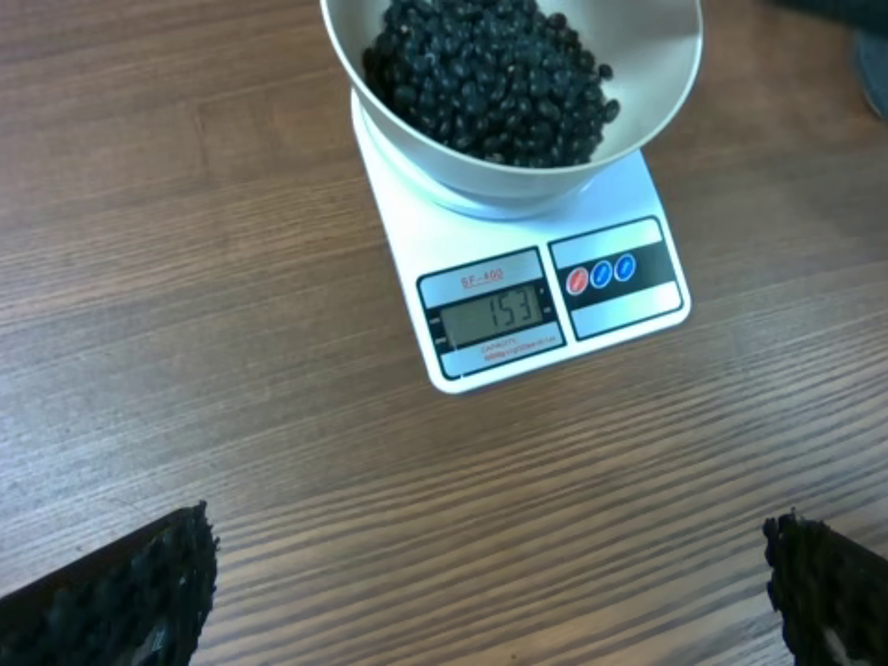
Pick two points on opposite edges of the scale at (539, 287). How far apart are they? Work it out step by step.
Physical size ≈ 15.0 cm
Edges: (391, 249), (647, 169)
Size in the image = √((647 − 391)² + (249 − 169)²) = 268 px
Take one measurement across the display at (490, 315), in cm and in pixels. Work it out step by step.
Physical size ≈ 5.0 cm
Edges: (447, 330), (537, 301)
Size in the image = √((537 − 447)² + (330 − 301)²) = 95 px
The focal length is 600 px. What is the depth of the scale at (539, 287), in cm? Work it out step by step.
Depth = focal length × physical size ÷ size in the image = 600 × 15.0 ÷ 268 = 33.6 cm
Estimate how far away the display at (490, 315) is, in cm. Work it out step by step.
Depth = focal length × physical size ÷ size in the image = 600 × 5.0 ÷ 95 = 31.6 cm
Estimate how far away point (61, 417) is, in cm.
28.2
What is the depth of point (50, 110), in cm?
31.1
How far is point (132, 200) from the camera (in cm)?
30.9
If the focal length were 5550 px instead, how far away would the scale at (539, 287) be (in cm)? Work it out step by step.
Depth = focal length × physical size ÷ size in the image = 5550 × 15.0 ÷ 268 = 310.6 cm
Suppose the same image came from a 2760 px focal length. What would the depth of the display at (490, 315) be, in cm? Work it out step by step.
Depth = focal length × physical size ÷ size in the image = 2760 × 5.0 ÷ 95 = 145.3 cm
